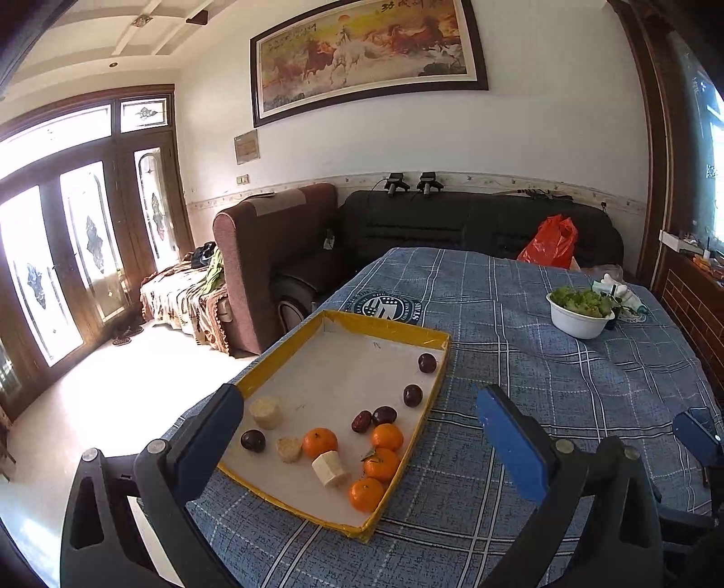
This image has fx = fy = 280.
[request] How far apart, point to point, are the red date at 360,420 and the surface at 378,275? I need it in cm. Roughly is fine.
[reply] 45
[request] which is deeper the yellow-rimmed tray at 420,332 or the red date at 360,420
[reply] yellow-rimmed tray
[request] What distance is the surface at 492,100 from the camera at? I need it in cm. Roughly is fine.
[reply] 127
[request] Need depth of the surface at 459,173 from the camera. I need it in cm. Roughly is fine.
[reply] 161
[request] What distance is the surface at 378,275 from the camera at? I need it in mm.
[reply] 705
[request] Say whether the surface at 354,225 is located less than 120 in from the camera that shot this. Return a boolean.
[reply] True
